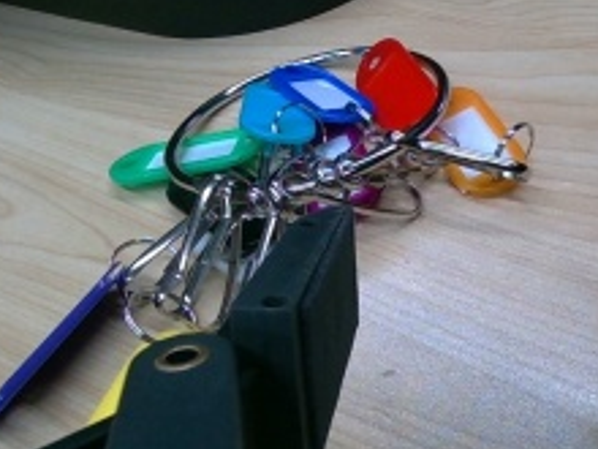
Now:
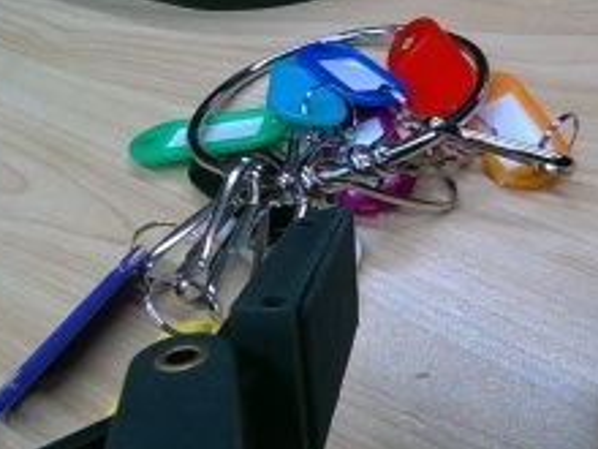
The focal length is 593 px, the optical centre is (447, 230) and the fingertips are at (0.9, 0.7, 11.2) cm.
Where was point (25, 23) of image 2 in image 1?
[9, 56]
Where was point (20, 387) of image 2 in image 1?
[5, 398]
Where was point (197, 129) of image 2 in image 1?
[174, 150]
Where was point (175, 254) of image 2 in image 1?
[153, 268]
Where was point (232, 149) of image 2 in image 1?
[207, 168]
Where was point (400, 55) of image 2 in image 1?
[367, 75]
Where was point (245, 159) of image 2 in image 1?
[218, 176]
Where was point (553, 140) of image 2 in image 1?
[508, 148]
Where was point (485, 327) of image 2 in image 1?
[447, 326]
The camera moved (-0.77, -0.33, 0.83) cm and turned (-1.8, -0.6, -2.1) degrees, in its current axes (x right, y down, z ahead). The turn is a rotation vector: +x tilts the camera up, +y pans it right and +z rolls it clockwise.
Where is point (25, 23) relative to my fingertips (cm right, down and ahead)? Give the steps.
In image 1: (9, 56)
Lens distortion: small
Corrected for the turn = (9, 56) rotated by (1.8, 0.6, 2.1) degrees = (21, 21)
Parallax in x = 21 − 25 = -4 px, too small to triangulate
Estimated depth ≈ 23.1 cm
Right of the camera ≈ -16.6 cm
Down from the camera ≈ -8.2 cm
From the fingertips = (right, down, depth) − fingertips = (-16.6, -8.2, 23.1) − (0.9, 0.7, 11.2) = (-17.5, -8.9, 11.9) cm
Between the fingers? no
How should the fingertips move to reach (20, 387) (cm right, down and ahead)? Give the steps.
In image 1: (5, 398)
Lens distortion: small
Corrected for the turn = (5, 398) rotated by (1.8, 0.6, 2.1) degrees = (13, 361)
Parallax in y = 361 − 387 = -26 px
Pixels from centre = 361 − 230 = 131 px
Depth = (focal length × move down − pixels from centre × move ahead) ÷ parallax = (593 × (-0.33) − 131 × 0.83) ÷ (-26) = (-195.69 − 108.73) ÷ (-26) = -304.42 ÷ (-26) = 11.7 cm
Right of the camera = (x − centre x) × depth ÷ focal length = (20 − 447) × 11.7 ÷ 593 = -8.4 cm
Down from the camera = (y − centre y) × depth ÷ focal length = (387 − 230) × 11.7 ÷ 593 = 3.1 cm
From the fingertips = (right, down, depth) − fingertips = (-8.4, 3.1, 11.7) − (0.9, 0.7, 11.2) = (-9.3, 2.4, 0.5) cm
Between the fingers? no
